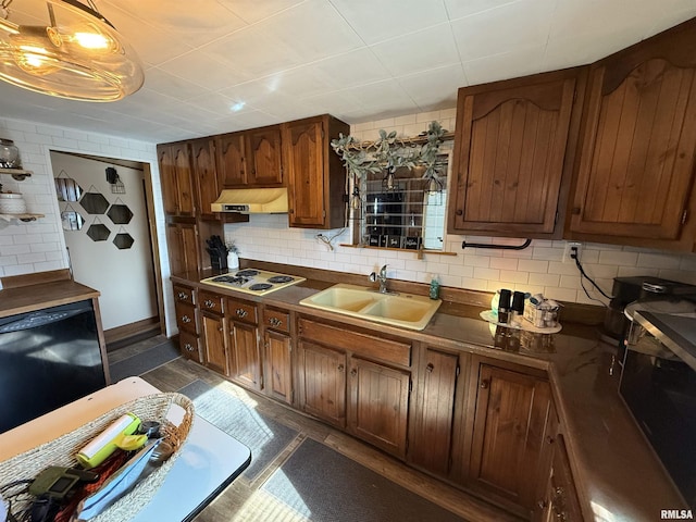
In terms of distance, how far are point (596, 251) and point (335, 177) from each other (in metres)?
1.73

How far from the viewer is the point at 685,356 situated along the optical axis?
71 cm

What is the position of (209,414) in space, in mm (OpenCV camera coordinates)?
(-1071, 1188, 2166)

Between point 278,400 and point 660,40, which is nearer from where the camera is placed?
point 660,40

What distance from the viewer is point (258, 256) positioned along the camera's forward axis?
9.85 feet

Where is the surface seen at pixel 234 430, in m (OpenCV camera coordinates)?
(-0.82, 1.22, 2.03)

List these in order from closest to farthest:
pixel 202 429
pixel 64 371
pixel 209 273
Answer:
pixel 202 429, pixel 64 371, pixel 209 273

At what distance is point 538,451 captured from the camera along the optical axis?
1.35 metres

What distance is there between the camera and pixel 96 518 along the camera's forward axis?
0.57 m

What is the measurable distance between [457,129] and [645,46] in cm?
75

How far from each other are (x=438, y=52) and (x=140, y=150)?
310cm

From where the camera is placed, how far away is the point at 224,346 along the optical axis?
2.49 m

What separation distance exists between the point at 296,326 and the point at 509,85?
1.93 meters

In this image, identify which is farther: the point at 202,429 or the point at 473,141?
the point at 473,141

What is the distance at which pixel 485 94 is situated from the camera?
153 cm

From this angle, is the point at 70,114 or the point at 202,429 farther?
the point at 70,114

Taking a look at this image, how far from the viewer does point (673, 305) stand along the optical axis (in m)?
1.06

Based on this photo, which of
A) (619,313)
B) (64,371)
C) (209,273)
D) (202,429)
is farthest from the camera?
(209,273)

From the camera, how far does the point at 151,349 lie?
3160 mm

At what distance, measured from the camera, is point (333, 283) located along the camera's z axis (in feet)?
8.19

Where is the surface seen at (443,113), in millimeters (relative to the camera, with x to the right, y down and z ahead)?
(650, -1006, 1915)

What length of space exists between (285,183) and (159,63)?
1.08 meters

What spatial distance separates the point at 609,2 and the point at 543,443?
174 centimetres
